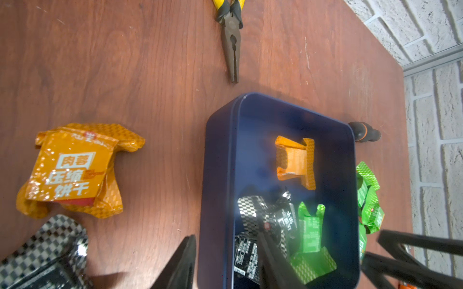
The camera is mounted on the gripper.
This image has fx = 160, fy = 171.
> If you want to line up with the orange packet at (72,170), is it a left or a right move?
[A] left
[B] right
A
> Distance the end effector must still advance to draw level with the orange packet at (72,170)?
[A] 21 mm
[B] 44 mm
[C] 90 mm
A
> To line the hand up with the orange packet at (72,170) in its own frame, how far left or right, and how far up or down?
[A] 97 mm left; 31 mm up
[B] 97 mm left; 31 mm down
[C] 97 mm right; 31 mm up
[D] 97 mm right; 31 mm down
A
